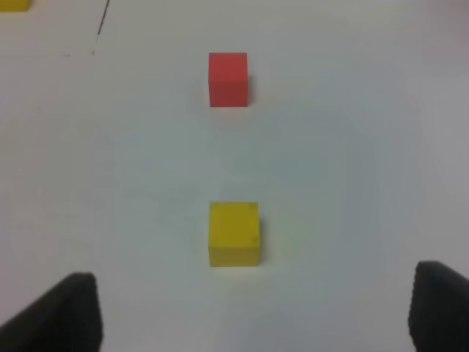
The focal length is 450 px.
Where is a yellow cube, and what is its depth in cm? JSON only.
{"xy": [233, 232], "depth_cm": 34.7}
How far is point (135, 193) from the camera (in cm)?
41.1
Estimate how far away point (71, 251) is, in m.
0.376
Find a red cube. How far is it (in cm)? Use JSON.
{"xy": [227, 78], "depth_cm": 44.0}
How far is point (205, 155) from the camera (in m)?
0.439
